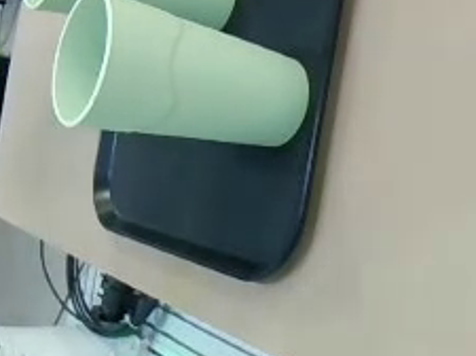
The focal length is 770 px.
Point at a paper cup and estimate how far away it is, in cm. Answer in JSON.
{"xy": [138, 70], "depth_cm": 43.4}
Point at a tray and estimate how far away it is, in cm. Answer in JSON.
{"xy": [223, 208], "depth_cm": 60.1}
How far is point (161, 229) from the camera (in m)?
0.674
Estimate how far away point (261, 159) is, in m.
0.566
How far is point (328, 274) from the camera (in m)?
0.500
